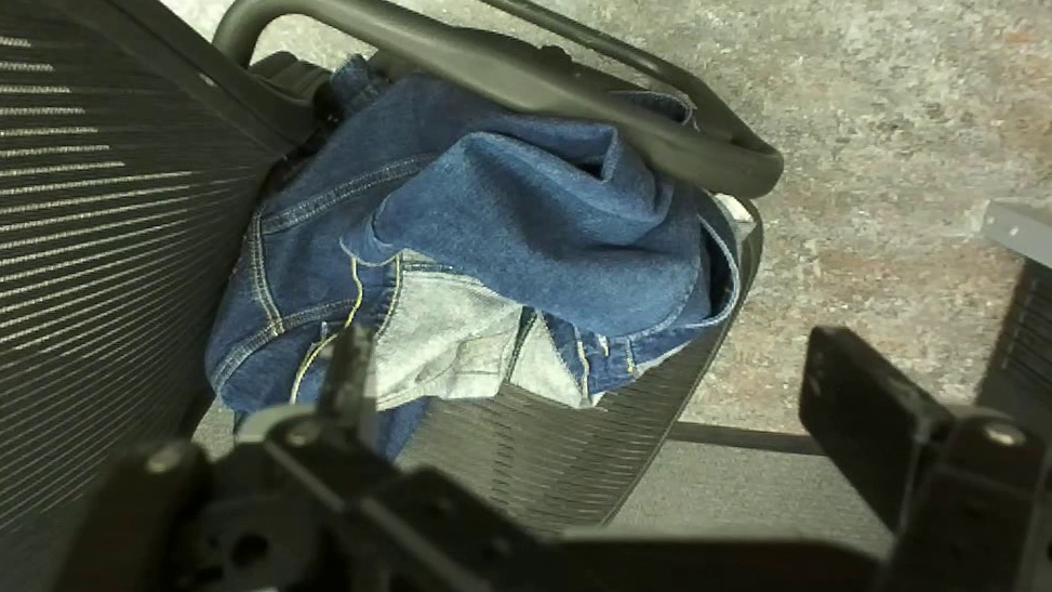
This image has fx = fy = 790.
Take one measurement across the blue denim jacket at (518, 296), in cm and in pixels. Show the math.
Physical span ≈ 34.3 cm
Endpoints: (251, 223), (687, 343)
Span in the image = √((687 − 251)² + (343 − 223)²) = 452 px
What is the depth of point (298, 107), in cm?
52.5
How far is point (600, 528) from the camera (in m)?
0.90
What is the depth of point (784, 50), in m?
1.08
